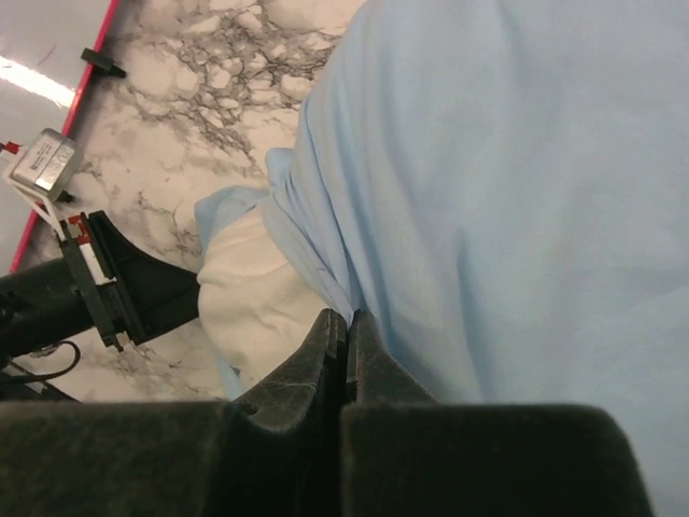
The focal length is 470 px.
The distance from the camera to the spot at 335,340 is 4.5 in.
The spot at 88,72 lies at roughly 20.6 in from the camera.
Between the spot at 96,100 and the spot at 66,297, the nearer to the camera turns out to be the spot at 66,297.
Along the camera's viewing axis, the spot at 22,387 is 19.8 in out.
